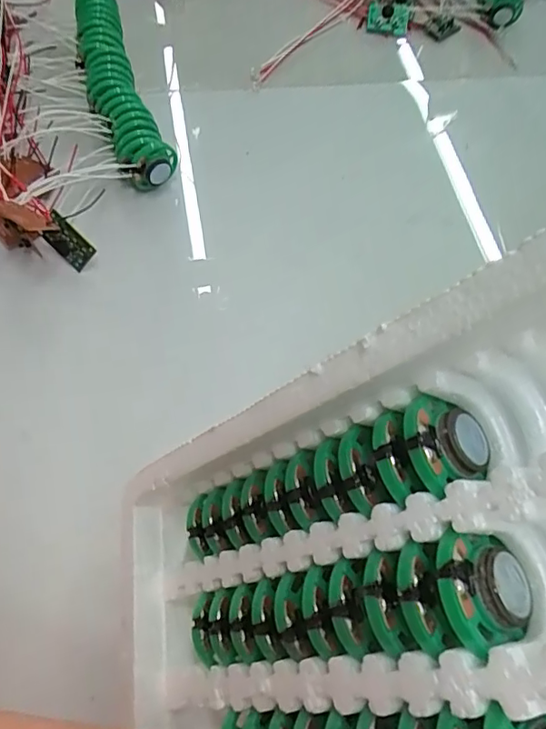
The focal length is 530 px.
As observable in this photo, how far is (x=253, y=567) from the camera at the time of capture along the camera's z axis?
0.160 metres

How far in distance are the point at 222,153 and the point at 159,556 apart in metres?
0.289

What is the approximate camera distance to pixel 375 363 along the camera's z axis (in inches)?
4.87

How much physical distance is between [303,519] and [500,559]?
0.176 ft

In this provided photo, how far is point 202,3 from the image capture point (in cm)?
40.1

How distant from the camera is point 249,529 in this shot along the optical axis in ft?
0.539

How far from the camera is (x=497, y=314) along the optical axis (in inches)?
4.14

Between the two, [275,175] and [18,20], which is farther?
[275,175]

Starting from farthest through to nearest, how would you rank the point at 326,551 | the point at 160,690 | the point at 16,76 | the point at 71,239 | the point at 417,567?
1. the point at 16,76
2. the point at 71,239
3. the point at 160,690
4. the point at 326,551
5. the point at 417,567

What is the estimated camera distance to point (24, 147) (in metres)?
0.298

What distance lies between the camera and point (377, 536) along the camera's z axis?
0.128 m

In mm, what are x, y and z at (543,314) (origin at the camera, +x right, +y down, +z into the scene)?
(53, -10, 105)

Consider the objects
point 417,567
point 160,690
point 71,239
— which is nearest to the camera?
point 417,567

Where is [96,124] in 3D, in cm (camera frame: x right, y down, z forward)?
(-10.0, -13.6, 30.1)

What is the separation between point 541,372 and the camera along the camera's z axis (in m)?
0.121

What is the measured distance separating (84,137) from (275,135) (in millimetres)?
139

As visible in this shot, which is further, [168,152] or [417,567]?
[168,152]

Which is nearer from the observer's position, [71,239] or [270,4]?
[71,239]

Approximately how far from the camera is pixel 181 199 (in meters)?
0.329

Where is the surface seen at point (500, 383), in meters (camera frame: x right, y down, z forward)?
(0.054, 0.004, 0.125)

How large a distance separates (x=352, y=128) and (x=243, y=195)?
9.8 centimetres

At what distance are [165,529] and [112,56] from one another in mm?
281
